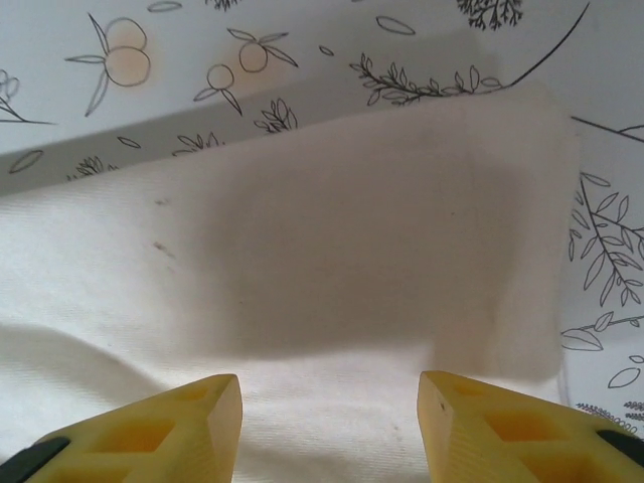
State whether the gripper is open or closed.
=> The gripper is open.
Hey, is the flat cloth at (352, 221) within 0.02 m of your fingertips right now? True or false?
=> False.
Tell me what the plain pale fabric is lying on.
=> It is lying on a white surface printed with line drawings of plants.
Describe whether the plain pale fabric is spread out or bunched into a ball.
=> Spread out, with slight wrinkles
